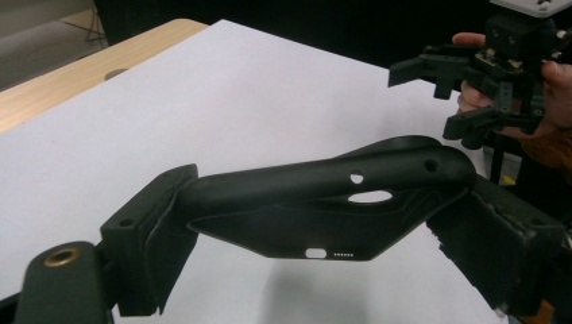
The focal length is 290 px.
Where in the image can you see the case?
(324, 203)

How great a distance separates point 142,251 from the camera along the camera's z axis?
0.214ft

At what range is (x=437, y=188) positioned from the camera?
77mm

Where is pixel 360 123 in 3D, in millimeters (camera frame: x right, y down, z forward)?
(103, -53, 405)

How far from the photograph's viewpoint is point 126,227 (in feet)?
0.205

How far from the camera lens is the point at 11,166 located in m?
0.270

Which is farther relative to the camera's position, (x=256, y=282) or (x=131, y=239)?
(x=256, y=282)

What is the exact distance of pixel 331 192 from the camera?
0.249ft

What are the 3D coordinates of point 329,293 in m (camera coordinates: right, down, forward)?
(0.034, 0.104, 0.232)

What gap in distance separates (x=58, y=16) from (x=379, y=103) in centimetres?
167.3

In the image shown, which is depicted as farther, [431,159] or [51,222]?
[51,222]

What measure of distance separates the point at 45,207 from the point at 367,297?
11.01 inches

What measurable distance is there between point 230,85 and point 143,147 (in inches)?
6.39

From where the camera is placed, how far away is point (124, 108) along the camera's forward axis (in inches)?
13.87

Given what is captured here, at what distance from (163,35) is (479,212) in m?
0.602

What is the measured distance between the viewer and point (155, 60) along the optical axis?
44.0 cm

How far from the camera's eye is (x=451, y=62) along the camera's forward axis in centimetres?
30.2

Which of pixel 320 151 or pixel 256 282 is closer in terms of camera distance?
pixel 256 282
